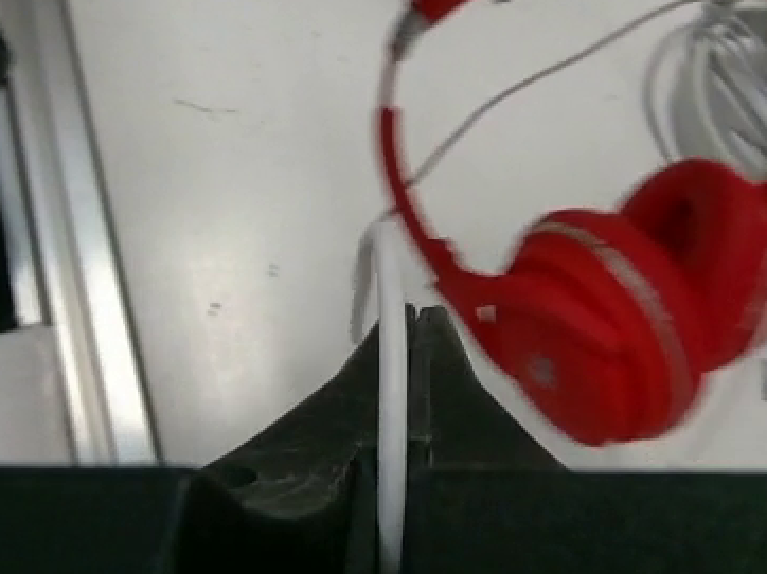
<question>To push the red earcup seen at (596, 265) off the nearer of the photo's left and right edges, which side of it do I poke, right or left?</question>
<answer>left</answer>
<question>Turn this picture through a full turn: is the red earcup seen at (596, 265) then on the left or right of it?</question>
<answer>right</answer>
